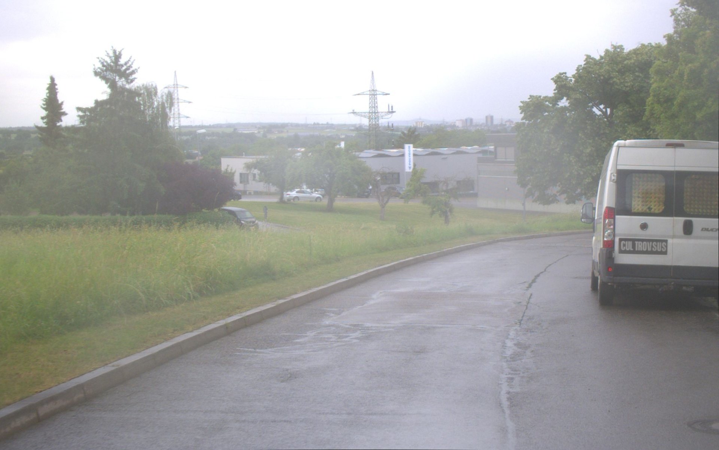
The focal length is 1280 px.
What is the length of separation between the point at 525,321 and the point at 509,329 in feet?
3.04

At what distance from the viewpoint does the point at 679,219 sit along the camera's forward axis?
18613 millimetres

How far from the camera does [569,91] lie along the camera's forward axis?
211 ft

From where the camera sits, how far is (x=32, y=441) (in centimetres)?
826

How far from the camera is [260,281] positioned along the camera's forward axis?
21024 mm

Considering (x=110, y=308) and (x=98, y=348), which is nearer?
(x=98, y=348)

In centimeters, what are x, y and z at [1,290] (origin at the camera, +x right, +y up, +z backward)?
(-350, -68, -1261)

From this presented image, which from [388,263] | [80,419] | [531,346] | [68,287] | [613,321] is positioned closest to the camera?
[80,419]

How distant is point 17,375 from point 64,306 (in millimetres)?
2970

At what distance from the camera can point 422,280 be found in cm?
2543

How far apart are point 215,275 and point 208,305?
5.91 ft

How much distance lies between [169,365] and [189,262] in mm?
7720

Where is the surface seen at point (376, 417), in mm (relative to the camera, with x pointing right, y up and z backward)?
(141, -1400, -9185)

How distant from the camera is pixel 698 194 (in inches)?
731

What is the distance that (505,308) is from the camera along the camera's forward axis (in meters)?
18.8

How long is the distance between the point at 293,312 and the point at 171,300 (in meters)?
1.93

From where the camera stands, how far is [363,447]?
8.12 meters

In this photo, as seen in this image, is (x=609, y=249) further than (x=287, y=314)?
Yes

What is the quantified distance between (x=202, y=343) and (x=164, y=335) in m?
0.43

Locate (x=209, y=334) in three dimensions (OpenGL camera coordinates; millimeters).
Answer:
(-1572, -1199, -13620)

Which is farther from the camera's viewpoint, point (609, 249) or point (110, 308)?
point (609, 249)

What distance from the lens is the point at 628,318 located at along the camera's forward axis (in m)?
17.5

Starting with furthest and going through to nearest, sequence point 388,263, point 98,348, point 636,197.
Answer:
point 388,263
point 636,197
point 98,348
